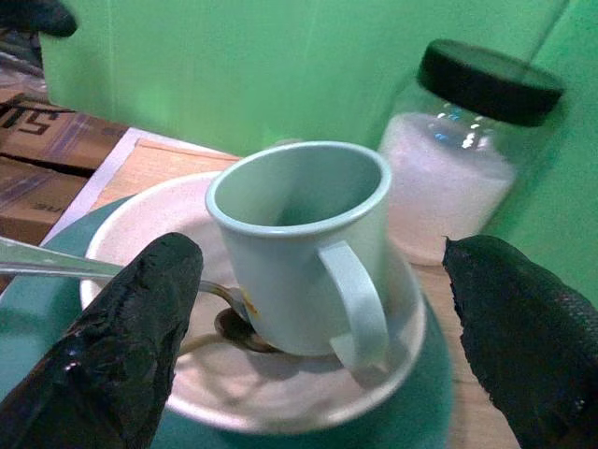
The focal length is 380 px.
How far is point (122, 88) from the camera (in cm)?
37.8
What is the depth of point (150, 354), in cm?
6.8
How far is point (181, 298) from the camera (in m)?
0.09
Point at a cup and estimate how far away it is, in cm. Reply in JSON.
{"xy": [299, 239], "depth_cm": 13.8}
